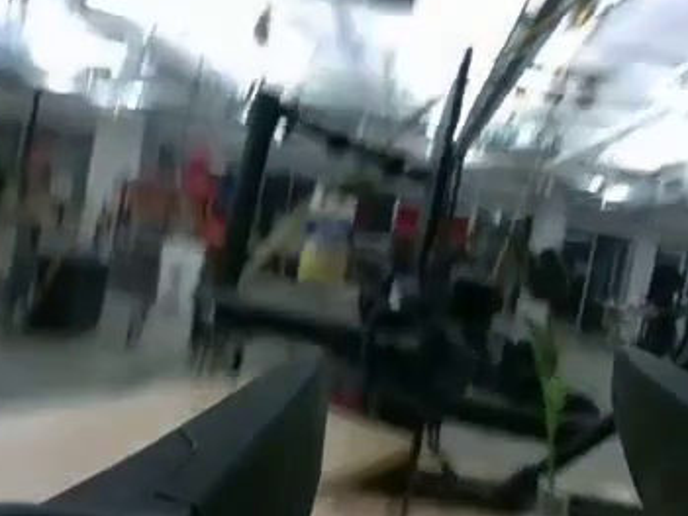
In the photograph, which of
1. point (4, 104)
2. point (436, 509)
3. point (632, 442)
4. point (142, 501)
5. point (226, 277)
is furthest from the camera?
point (4, 104)

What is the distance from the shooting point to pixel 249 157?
1.131 meters

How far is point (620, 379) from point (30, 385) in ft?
9.875

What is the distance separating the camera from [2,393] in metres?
2.644

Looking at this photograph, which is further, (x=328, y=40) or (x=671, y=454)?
(x=328, y=40)

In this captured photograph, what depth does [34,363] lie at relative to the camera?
3029 mm

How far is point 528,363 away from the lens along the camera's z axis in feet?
2.025

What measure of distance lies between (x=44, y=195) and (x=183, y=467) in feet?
13.910

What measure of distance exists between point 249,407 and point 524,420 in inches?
36.05

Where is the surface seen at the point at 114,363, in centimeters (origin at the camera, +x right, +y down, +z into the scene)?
(-109.8, 51.4, 320.5)

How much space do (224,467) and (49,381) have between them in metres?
3.072

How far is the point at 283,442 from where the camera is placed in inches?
3.21

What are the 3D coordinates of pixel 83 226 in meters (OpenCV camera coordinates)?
(-1.545, -0.187, 3.991)

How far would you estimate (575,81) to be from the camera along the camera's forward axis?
3.848 metres

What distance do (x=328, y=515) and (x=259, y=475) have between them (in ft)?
2.004

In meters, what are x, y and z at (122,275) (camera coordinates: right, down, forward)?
(-1.346, 0.110, 4.074)

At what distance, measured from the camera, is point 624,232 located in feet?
13.203

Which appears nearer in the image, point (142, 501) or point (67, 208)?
point (142, 501)

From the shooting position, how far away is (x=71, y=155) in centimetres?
397.1

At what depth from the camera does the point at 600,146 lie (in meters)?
3.942

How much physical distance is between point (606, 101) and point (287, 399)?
4279 millimetres

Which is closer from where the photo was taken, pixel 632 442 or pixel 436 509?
pixel 632 442

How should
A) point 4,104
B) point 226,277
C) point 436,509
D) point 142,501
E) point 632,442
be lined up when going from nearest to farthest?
point 142,501
point 632,442
point 436,509
point 226,277
point 4,104
